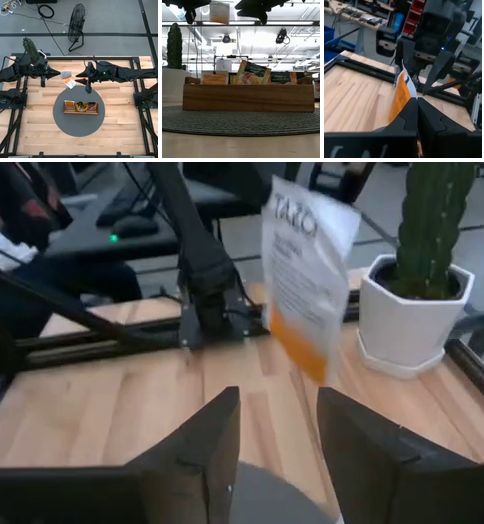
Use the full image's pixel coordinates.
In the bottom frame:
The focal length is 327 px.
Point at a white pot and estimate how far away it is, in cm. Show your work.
Pixel: (407, 328)
Endpoints: (360, 297), (450, 330)
Span in pixels = sqrt((450 - 360)^2 + (330 - 297)^2) = 96 px
Real span ≈ 12.3 cm
Distance from the camera = focal length * real span / span in pixels = 327 * 12.3 / 96 = 41.9 cm
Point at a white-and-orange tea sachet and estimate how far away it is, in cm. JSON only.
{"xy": [307, 272], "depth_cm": 15.6}
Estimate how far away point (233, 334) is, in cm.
57.2
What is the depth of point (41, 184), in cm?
173.2
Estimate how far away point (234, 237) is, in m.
3.03
